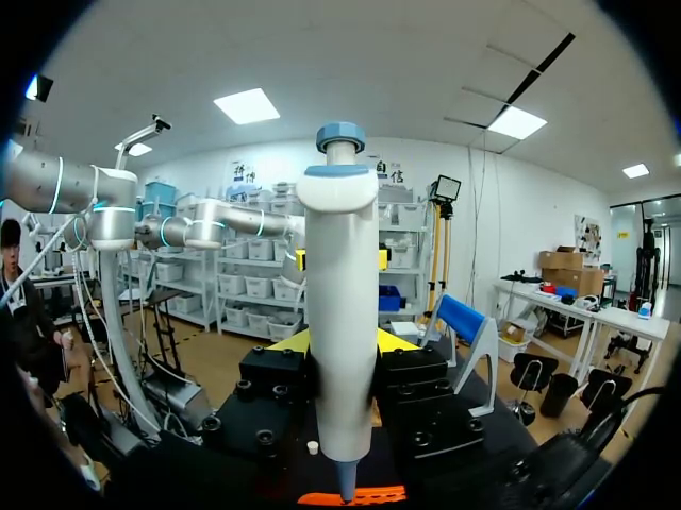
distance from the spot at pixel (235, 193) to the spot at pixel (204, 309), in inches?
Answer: approx. 64.3 in
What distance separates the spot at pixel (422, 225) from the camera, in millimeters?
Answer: approx. 2194 mm
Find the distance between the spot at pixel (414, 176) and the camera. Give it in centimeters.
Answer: approx. 267.3 cm
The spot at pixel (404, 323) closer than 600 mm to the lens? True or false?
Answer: false
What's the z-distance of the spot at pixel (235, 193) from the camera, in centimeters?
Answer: approx. 284.3 cm
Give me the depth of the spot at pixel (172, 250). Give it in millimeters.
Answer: approx. 2505 mm
